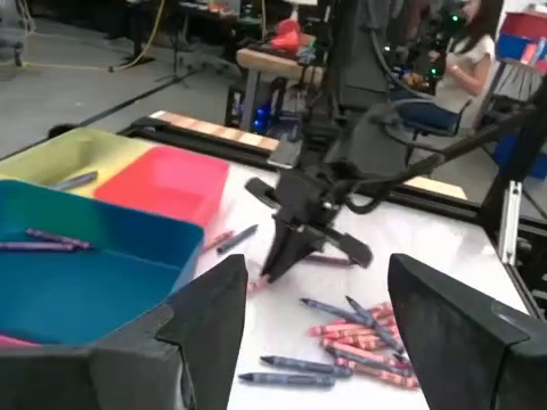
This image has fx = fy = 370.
Tell me how far into the scene the spot at pixel (x=154, y=242) sits, measured from the camera.
About 18.1 in

Looking at this photo, is the spot at pixel (x=440, y=189) or the spot at pixel (x=429, y=223) farther from where the picture was taken?
The spot at pixel (x=440, y=189)

How far off is the spot at pixel (x=22, y=62) from whoever took this picture?
About 149.7 in

Given 67 in, is the spot at pixel (x=65, y=103) nearer the camera than that?
No

how much farther is the spot at pixel (x=105, y=175) compared to the spot at pixel (x=347, y=275)
About 3.9 in

Can you estimate how far the spot at pixel (x=154, y=242) is from the spot at pixel (x=347, y=275)?
About 10.5 in

